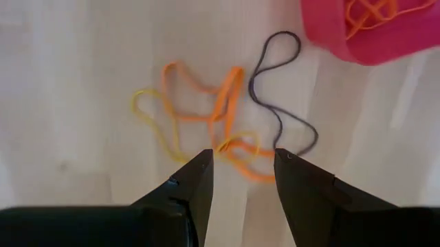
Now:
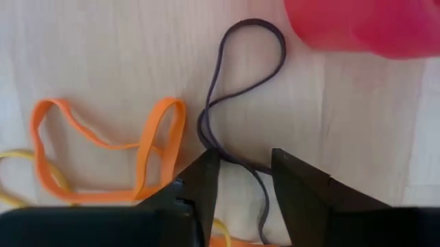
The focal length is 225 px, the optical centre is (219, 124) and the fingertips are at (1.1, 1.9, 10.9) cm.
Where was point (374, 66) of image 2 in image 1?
[345, 64]
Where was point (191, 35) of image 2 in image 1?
[252, 35]
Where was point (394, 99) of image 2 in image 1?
[354, 83]
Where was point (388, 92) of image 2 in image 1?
[351, 79]
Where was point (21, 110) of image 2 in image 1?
[154, 66]
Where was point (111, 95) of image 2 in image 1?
[205, 63]
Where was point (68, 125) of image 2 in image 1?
[179, 78]
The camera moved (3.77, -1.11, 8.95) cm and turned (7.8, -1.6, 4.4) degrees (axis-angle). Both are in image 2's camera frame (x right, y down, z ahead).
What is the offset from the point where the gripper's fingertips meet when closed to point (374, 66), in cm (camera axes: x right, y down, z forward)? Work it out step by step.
Same point in image 1: (345, 64)
Lens distortion: small
With the camera's turn undone = (345, 64) rotated by (-7.8, 1.6, -4.4) degrees = (346, 86)
Shift in x = 346 - 374 = -28 px
Pixels from centre = 346 - 219 = 127 px
Depth = (focal length · move right - pixels from centre · move ahead) / shift = (225 · 3.77 - 127 · 8.95) / (-28) = (848.25 - 1136.65) / (-28) = -288.4 / (-28) = 10.3 cm
Right of the camera = (x - centre x) · depth / focal length = (374 - 219) · 10.3 / 225 = 7.1 cm
Down from the camera = (y - centre y) · depth / focal length = (66 - 124) · 10.3 / 225 = -2.7 cm
From the fingertips = (right, down, depth) - fingertips = (7.1, -2.7, 10.3) - (1.1, 1.9, 10.9) = (6.0, -4.6, -0.6) cm
Between the fingers? no
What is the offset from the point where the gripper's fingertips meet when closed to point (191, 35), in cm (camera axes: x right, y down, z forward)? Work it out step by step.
Same point in image 1: (252, 35)
Lens distortion: small
With the camera's turn undone = (252, 35) rotated by (-7.8, 1.6, -4.4) degrees = (251, 66)
Shift in x = 251 - 191 = 60 px
Pixels from centre = 251 - 219 = 32 px
Depth = (focal length · move right - pixels from centre · move ahead) / shift = (225 · 3.77 - 32 · 8.95) / 60 = (848.25 - 286.4) / 60 = 561.85 / 60 = 9.4 cm
Right of the camera = (x - centre x) · depth / focal length = (191 - 219) · 9.4 / 225 = -1.2 cm
Down from the camera = (y - centre y) · depth / focal length = (35 - 124) · 9.4 / 225 = -3.7 cm
From the fingertips = (right, down, depth) - fingertips = (-1.2, -3.7, 9.4) - (1.1, 1.9, 10.9) = (-2.3, -5.6, -1.5) cm
Between the fingers? no
